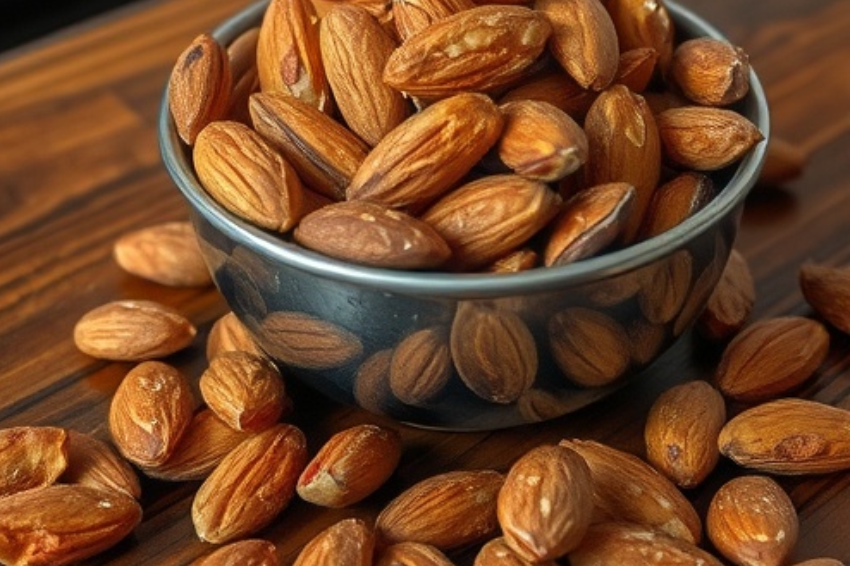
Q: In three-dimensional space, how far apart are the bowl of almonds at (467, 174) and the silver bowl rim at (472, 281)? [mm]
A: 28 millimetres.
